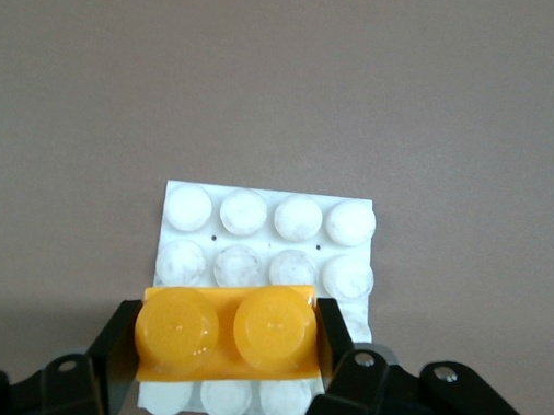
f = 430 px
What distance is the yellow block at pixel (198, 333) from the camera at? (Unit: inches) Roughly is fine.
Looking through the camera, the yellow block at pixel (198, 333) is about 5 in away.
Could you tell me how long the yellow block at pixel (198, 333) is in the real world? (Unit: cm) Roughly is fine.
At full length, the yellow block at pixel (198, 333) measures close to 6 cm.
